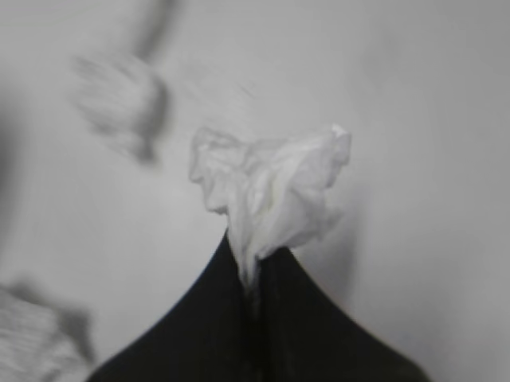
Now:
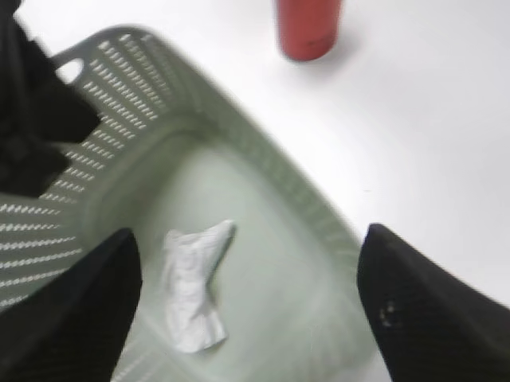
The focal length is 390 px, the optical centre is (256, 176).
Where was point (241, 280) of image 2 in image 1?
out of view
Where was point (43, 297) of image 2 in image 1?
on the gripper
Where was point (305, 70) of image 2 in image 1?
out of view
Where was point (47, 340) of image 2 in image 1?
on the gripper
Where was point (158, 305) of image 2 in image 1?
out of view
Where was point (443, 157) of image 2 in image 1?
out of view
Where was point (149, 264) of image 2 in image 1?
out of view
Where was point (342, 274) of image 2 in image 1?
out of view
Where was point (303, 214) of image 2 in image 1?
out of view
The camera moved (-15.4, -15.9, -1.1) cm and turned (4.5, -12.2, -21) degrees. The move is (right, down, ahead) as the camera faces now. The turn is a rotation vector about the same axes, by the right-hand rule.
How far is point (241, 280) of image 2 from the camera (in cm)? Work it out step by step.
Match in image 1: out of view, so can't triangulate
Depth ≈ 30.0 cm
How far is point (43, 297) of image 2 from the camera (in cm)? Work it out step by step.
Match in image 1: it moves with the camera, so can't triangulate
Depth ≈ 8.1 cm
